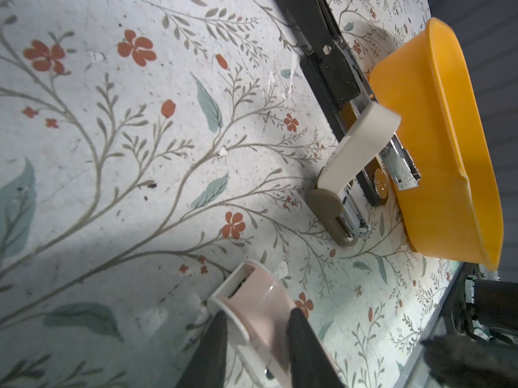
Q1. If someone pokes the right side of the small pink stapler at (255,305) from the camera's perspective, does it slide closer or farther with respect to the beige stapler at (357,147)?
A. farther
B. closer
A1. A

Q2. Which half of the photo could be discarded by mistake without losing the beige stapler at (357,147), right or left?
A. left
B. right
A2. A

